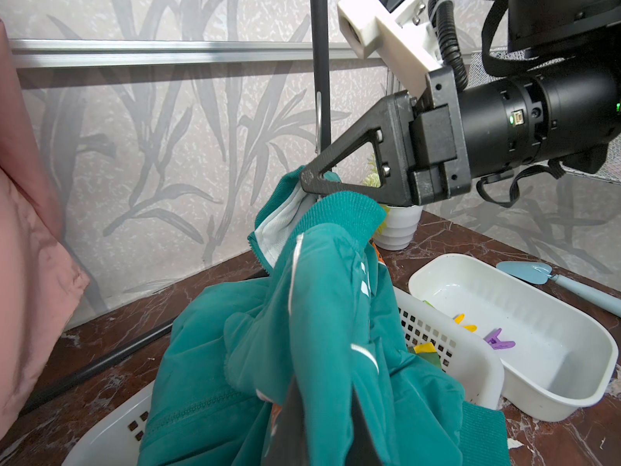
Tell me whether the smooth pink jacket at (23, 282) is left or right of the end effector. Answer in a sentence.
With respect to the fingers, the smooth pink jacket at (23, 282) is located on the left.
Along the approach axis only, how far from the fingertips to the smooth pink jacket at (23, 282) (centimetres)? Answer in a sentence.
Depth-wise, along the approach, the smooth pink jacket at (23, 282) lies in front of the fingers by 15.6 cm.
